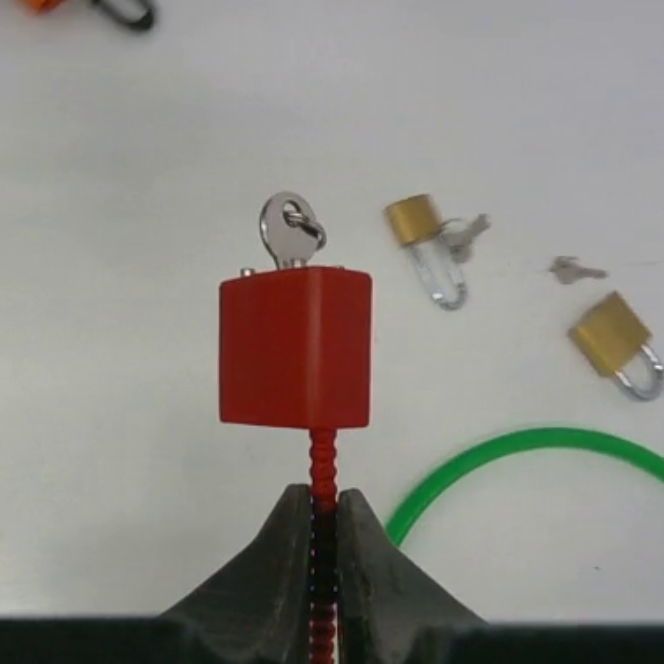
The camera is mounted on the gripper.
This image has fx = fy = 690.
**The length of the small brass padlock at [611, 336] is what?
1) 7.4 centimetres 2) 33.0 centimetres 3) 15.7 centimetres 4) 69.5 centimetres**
1)

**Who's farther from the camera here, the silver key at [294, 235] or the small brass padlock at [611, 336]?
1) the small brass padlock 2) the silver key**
1)

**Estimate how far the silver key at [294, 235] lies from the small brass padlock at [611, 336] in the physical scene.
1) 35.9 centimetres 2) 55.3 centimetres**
1)

